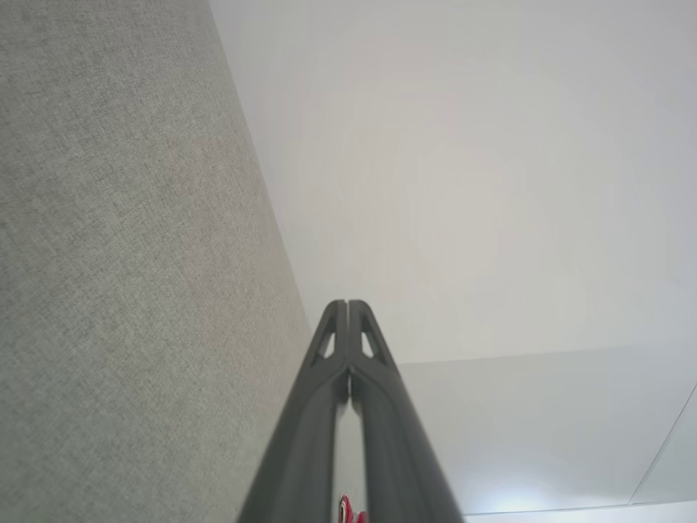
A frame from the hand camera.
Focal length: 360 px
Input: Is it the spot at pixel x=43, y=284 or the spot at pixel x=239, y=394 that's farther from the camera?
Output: spot at pixel x=239, y=394
